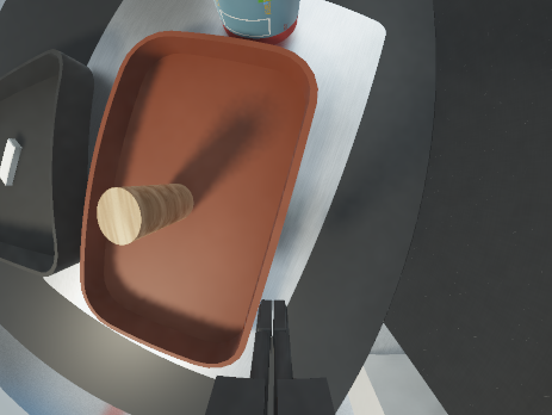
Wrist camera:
Q: I'd like the distance from the camera to the tray @ (233, 175). Round it.
A: 19 cm
Q: Which is further off, the cylinder @ (142, 210) or the spot at pixel (105, 314)?
A: the spot at pixel (105, 314)
Q: How far off is the block @ (10, 161) from whoever took this picture? Round it.
A: 17 cm
Q: How far off is the spot at pixel (506, 86) from whoever took this picture? Round it.
A: 33 cm
Q: So how far away from us is the spot at pixel (192, 138) in this picture? Round it.
A: 18 cm
Q: How far does the spot at pixel (403, 397) lie from the point of view of this shot? Round it.
A: 86 cm
